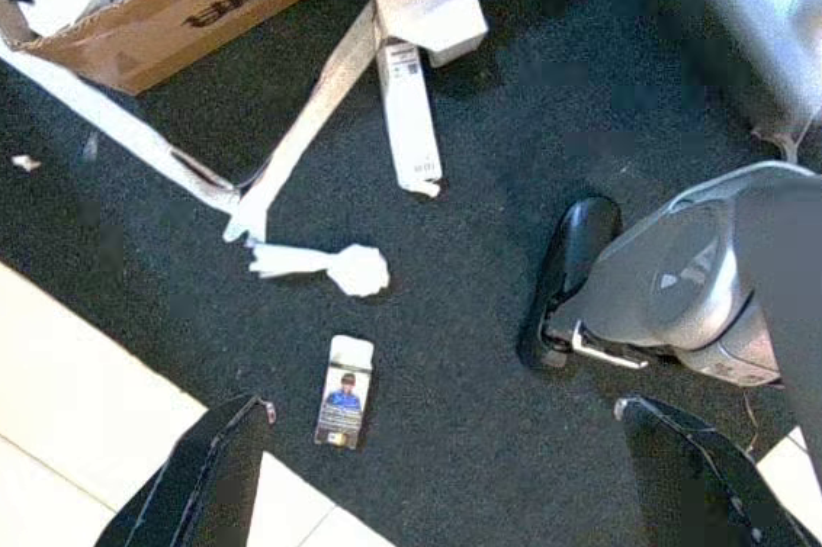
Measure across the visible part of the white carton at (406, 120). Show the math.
Real size ~ 4.7 cm
Edges: (385, 125), (432, 116)
Size in the image = sqrt((432 - 385)**2 + (125 - 116)**2) = 48 px
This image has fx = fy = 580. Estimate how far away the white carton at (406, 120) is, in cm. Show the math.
Distance = focal length * real size / size in the image = 580 * 4.7 / 48 = 56.8 cm
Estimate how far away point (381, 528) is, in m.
0.694
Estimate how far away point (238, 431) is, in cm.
9.5
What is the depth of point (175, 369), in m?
0.647
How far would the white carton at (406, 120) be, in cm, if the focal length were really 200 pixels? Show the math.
Distance = focal length * real size / size in the image = 200 * 4.7 / 48 = 19.6 cm
